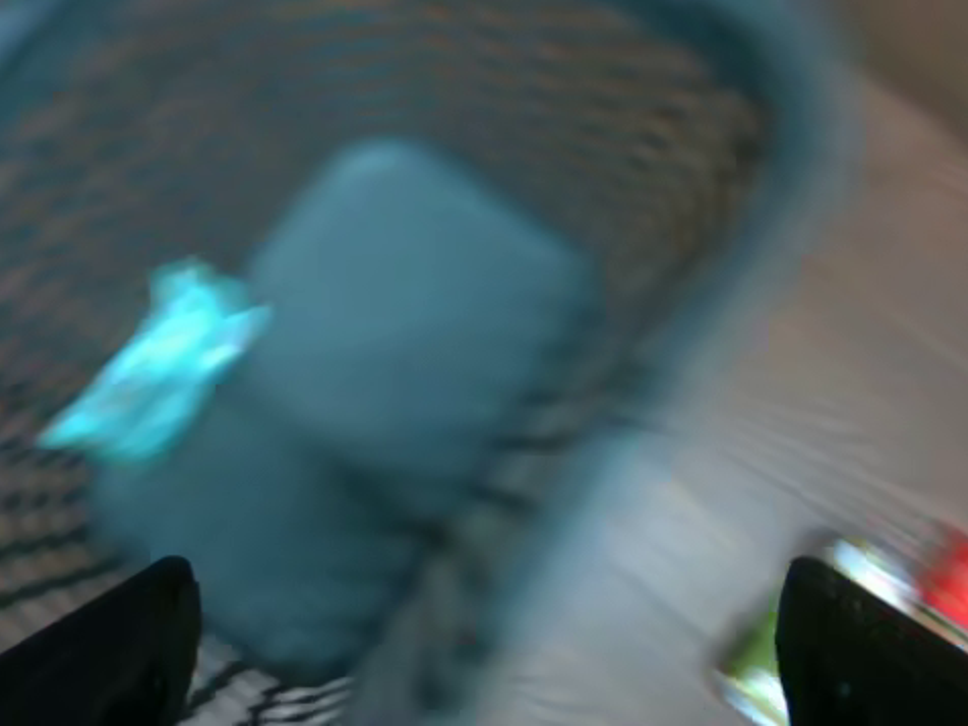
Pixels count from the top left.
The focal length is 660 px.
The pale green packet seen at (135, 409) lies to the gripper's left.
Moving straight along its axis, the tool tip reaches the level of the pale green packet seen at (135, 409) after 0.29 m.
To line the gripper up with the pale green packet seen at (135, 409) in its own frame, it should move 0.22 m left and 0.14 m down.
